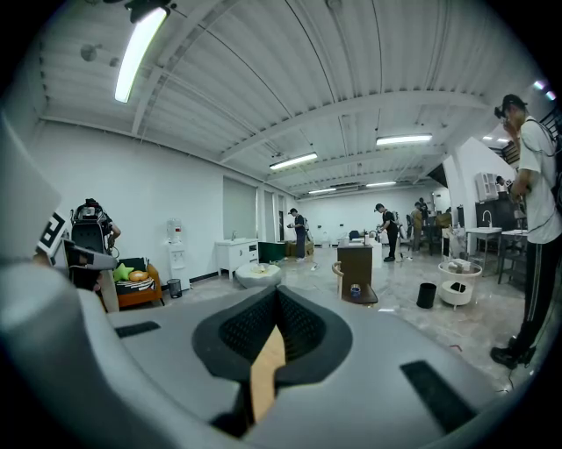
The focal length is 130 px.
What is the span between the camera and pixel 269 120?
6.176 ft

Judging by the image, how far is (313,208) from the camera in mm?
5251

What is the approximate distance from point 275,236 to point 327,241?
2.095m

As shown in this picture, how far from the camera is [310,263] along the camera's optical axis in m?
3.516

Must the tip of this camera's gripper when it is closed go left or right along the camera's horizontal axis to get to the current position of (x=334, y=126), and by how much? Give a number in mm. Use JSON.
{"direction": "right", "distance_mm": 1029}

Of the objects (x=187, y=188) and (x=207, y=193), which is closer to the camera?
(x=187, y=188)

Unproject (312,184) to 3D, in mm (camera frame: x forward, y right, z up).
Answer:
(4848, 1277, 1389)

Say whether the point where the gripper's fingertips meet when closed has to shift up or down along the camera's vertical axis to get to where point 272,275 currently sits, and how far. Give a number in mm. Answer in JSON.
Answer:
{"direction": "down", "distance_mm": 908}

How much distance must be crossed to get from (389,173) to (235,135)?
4849mm

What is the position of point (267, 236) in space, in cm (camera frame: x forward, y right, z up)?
(459.7, -40.2, -54.9)

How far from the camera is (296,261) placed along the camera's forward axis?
3.793 metres

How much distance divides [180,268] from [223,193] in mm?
2026

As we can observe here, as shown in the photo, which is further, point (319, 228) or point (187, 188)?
point (319, 228)

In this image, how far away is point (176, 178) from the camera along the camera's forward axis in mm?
2095

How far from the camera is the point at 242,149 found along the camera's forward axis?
2.368m

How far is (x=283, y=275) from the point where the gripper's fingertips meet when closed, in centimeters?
281.8

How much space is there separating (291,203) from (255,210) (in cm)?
175.9

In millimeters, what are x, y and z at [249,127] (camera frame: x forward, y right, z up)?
(1992, -506, 1634)

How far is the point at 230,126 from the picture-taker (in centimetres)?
192.7

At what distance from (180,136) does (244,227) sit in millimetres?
2730

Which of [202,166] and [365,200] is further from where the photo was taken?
[365,200]

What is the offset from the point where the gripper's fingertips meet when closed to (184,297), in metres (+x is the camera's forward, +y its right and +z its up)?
(1.525, -1.468, -1.159)

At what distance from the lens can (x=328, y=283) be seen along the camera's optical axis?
2.132 m

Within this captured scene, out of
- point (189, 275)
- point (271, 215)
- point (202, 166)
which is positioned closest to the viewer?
point (189, 275)

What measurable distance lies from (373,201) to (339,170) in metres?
1.944

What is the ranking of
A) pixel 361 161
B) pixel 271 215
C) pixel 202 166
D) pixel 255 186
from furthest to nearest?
pixel 271 215, pixel 255 186, pixel 361 161, pixel 202 166

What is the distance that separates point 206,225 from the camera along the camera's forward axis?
2.655 m
